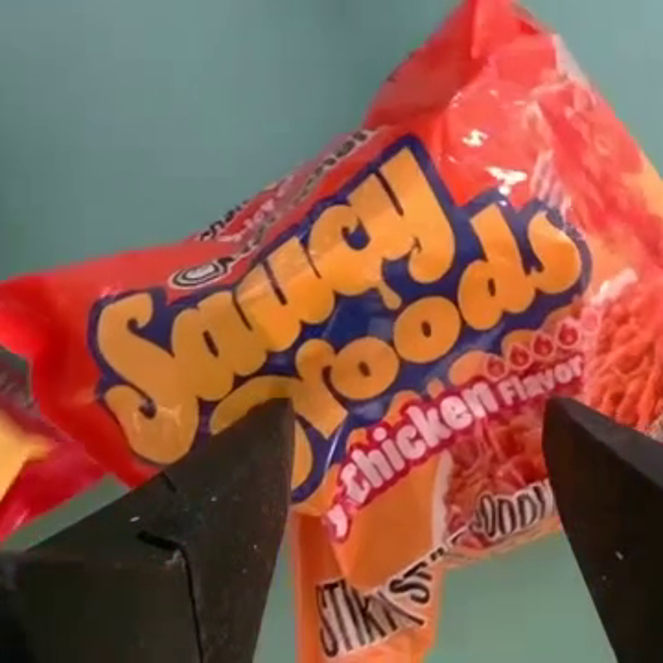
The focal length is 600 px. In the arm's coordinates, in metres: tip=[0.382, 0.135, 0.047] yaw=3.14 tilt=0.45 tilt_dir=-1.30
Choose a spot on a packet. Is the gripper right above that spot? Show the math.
Packet: pixel (472, 273)
Spot straight below the gripper: (433, 434)
Error right in the picture ≈ 0.007 m
Error up in the picture ≈ 0.027 m
Picture right, in the arm's axes = (cos(yaw), sin(yaw)) = (cos(3.14), sin(3.14)) = (-1.000, 0.002)
Picture up, in the arm's axes = (-sin(yaw), cos(yaw)) = (-0.002, -1.000)
Move = error right × picture right + error up × picture up = 0.007 × (-1.000, 0.002) + 0.027 × (-0.002, -1.000) = (-0.007, -0.027) m
New position = tip + move = (0.382, 0.135) + (-0.007, -0.027) = (0.375, 0.108) m
Distance to move = √((-0.007)² + (-0.027)²) = 0.028 m
Lined up (within 0.02 m)? 0.028 ≥ 0.02, so no
